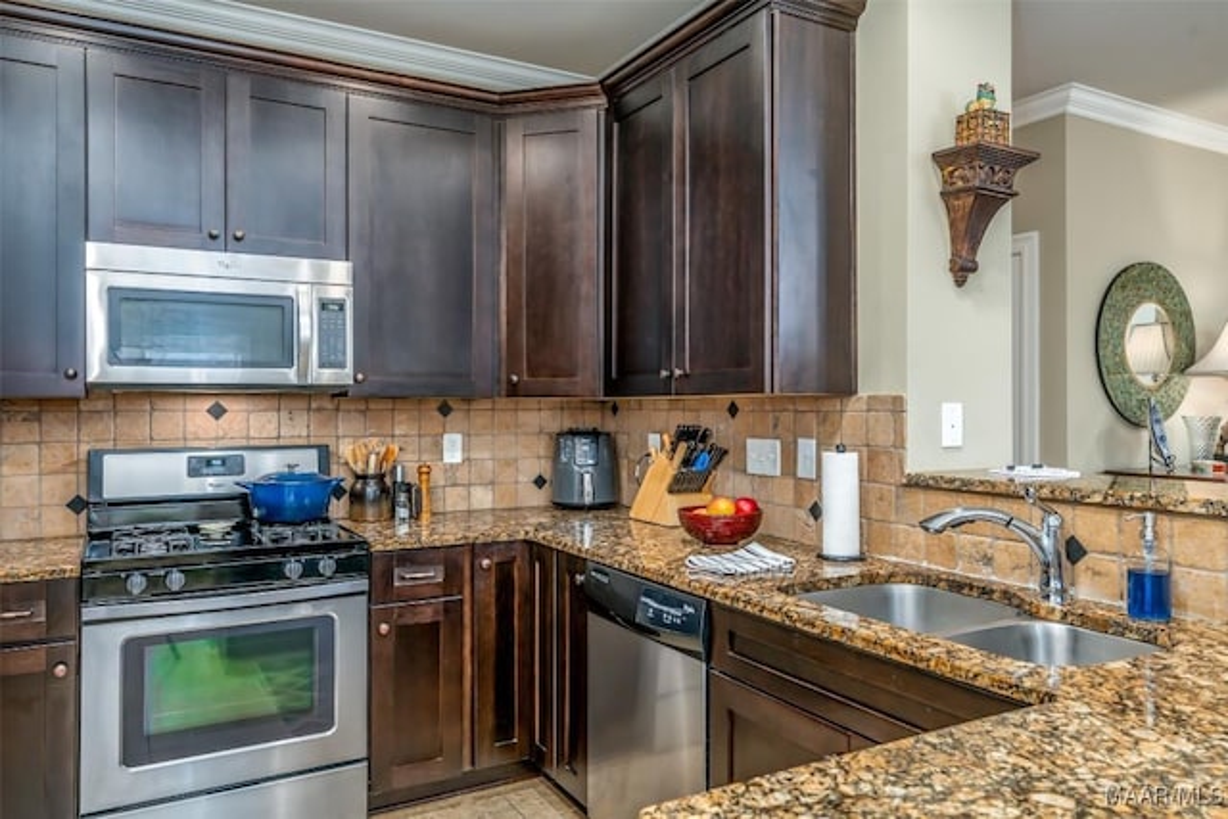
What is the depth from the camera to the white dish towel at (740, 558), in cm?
225.4
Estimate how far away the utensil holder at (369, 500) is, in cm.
307.4
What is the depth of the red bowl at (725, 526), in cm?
252.0
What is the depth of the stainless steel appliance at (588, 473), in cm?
343.6
